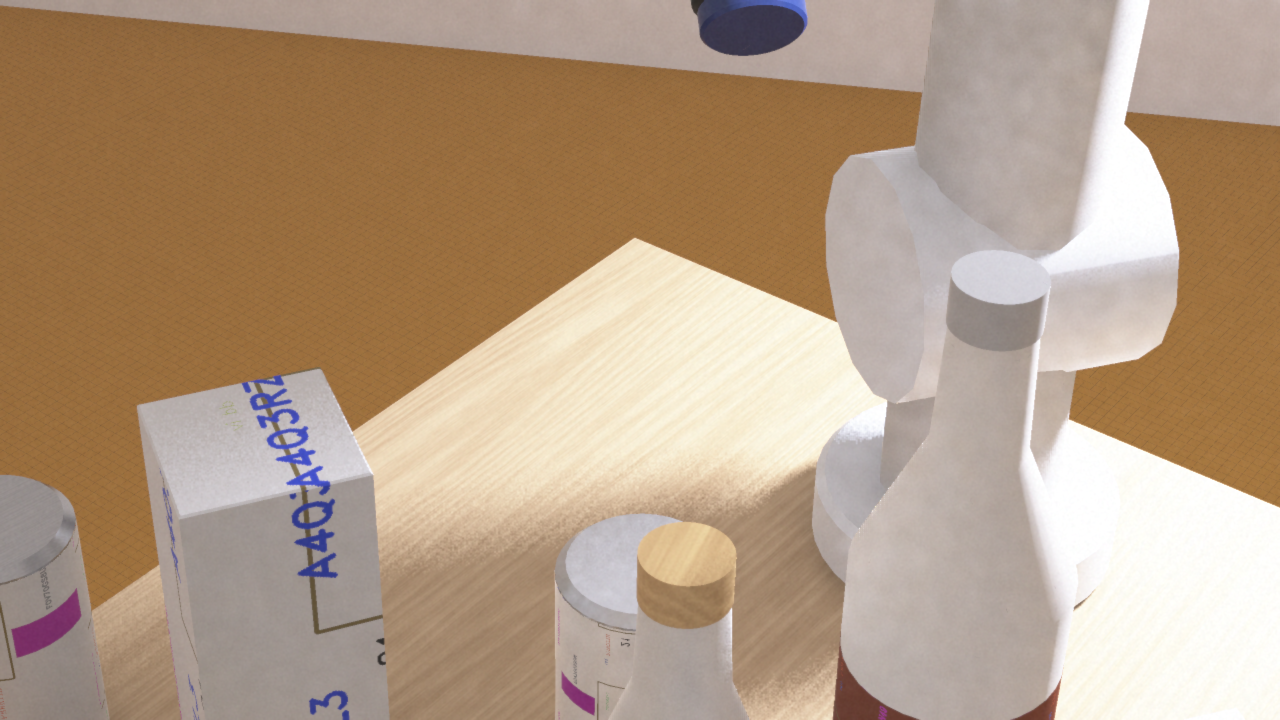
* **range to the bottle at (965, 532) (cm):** 69.8
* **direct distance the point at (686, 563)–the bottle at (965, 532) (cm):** 9.4
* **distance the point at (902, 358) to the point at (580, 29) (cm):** 208.9
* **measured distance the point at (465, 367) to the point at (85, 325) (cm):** 140.5
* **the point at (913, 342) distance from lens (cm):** 90.4
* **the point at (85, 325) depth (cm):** 244.7
